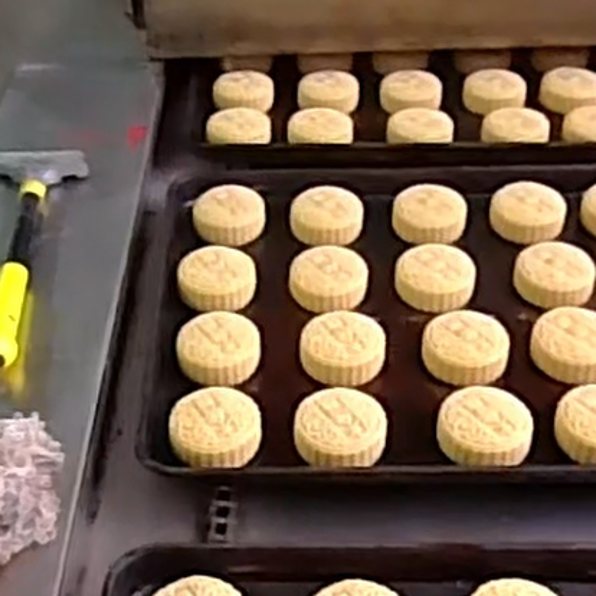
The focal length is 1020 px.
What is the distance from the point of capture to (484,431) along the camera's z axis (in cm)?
75.7

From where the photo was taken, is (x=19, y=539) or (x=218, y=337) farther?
(x=218, y=337)

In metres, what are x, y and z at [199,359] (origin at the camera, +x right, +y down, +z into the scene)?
(-0.080, 0.049, 0.823)

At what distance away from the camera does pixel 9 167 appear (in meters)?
1.015

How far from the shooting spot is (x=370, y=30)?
1.133m

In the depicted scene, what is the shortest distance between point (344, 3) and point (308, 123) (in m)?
0.136

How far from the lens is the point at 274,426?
787 millimetres

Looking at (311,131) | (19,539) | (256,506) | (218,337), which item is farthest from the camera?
(311,131)

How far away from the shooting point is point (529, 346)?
0.849 metres

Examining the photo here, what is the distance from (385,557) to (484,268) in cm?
35.2

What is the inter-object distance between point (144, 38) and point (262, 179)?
0.249 m

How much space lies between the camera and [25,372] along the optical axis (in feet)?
2.688

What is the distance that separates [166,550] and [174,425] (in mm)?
112

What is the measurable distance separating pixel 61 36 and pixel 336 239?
0.422m

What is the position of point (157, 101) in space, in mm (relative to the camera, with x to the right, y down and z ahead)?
(-158, -221, 1148)

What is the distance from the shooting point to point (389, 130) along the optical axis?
1.106 meters

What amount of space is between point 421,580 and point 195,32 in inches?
26.93

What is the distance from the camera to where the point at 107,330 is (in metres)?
0.834

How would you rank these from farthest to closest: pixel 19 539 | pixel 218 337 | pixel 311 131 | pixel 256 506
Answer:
pixel 311 131, pixel 218 337, pixel 256 506, pixel 19 539

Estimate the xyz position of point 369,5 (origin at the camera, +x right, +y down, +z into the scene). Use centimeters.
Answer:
(7.6, -31.6, 111.2)

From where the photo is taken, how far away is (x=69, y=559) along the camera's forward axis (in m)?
0.711

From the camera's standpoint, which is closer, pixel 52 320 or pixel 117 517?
pixel 117 517
